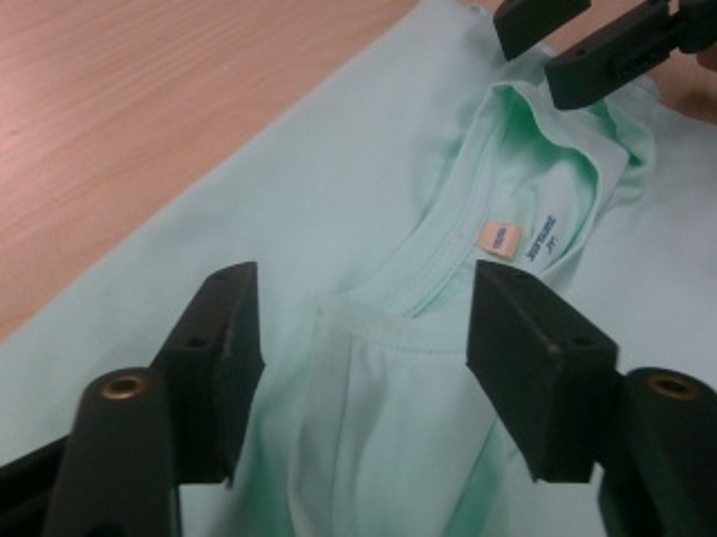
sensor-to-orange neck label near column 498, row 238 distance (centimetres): 18.0
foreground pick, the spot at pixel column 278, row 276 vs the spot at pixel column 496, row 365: spot at pixel column 496, row 365
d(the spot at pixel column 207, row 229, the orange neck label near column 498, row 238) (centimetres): 10.4
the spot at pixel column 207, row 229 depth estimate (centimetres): 16.6
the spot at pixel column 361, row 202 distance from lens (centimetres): 19.0
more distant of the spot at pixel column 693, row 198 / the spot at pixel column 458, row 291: spot at pixel column 693, row 198
